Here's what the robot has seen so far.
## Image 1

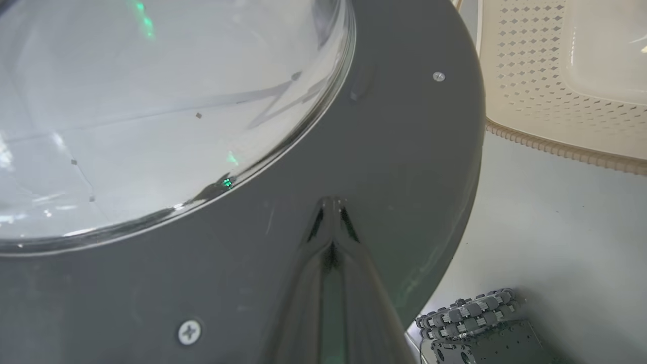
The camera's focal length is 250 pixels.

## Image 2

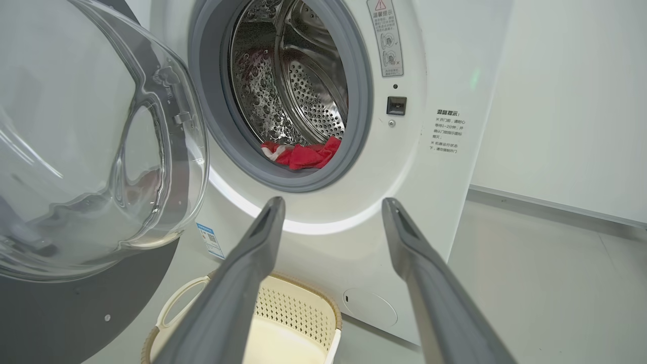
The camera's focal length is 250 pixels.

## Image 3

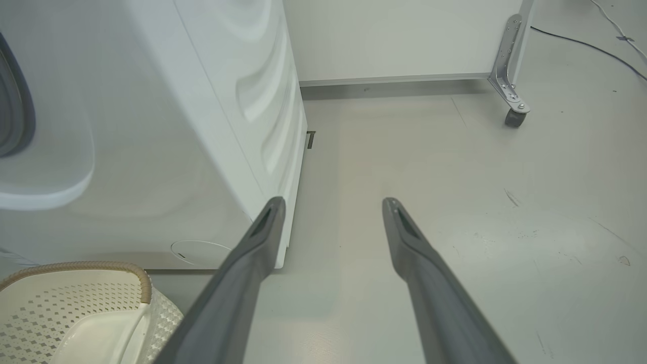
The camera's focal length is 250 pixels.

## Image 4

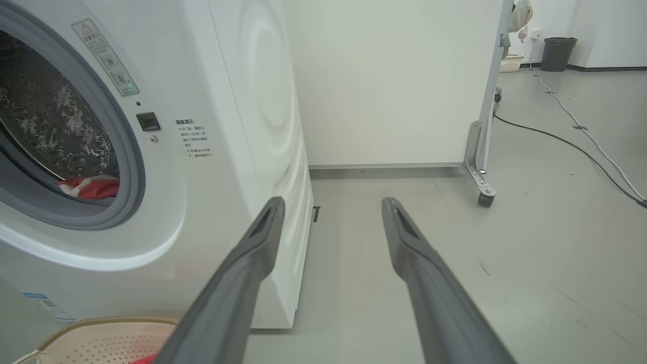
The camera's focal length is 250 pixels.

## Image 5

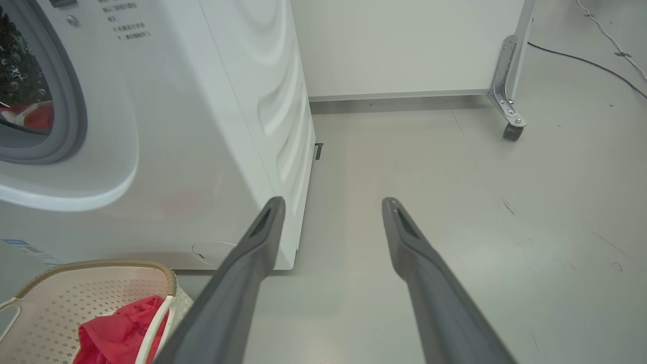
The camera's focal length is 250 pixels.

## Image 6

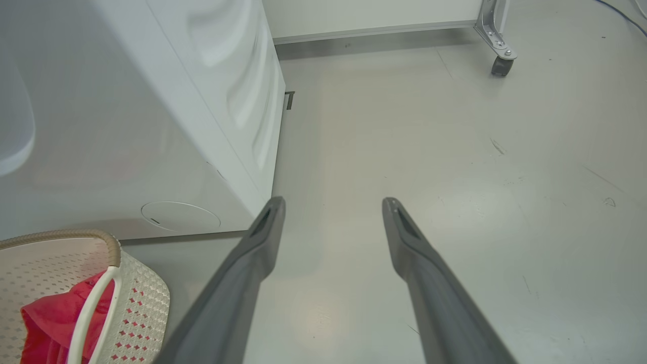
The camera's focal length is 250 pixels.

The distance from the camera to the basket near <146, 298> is 31.2 centimeters.
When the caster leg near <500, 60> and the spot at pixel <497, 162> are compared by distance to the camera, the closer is the spot at pixel <497, 162>.
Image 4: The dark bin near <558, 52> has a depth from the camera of 215.7 centimeters.
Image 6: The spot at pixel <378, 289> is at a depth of 34.9 centimeters.
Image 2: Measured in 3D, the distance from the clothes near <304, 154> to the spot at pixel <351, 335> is 37.3 centimeters.
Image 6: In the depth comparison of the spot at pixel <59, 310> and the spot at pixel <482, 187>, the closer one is the spot at pixel <59, 310>.
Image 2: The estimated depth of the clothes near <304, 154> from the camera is 46.1 centimeters.
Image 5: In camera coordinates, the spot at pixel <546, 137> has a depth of 66.5 centimeters.
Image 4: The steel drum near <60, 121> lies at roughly 53.0 centimeters from the camera.
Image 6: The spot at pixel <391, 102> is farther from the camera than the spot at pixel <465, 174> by 14.8 centimeters.
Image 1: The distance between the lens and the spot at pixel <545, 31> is 23.7 centimeters.
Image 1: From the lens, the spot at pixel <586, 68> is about 24.9 centimeters away.
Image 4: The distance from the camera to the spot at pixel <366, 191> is 90.4 centimeters.
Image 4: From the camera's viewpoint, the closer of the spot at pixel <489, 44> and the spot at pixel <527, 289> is the spot at pixel <527, 289>.
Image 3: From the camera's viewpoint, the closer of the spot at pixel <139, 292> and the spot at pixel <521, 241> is the spot at pixel <139, 292>.
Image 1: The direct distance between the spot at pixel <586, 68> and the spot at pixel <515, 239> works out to 28.2 centimeters.
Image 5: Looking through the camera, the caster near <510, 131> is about 65.5 centimeters away.
